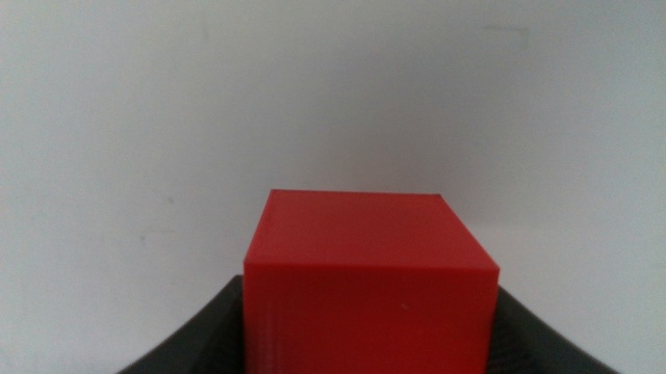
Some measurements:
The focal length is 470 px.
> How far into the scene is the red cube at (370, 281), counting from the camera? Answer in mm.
approx. 99 mm
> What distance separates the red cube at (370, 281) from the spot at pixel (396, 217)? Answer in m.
approx. 0.043 m
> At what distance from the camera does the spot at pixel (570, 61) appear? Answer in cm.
approx. 17.0 cm
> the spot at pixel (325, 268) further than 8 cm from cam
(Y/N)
Y
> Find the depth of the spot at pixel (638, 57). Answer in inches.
approx. 6.6 in
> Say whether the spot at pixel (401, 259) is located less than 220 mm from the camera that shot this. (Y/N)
Y
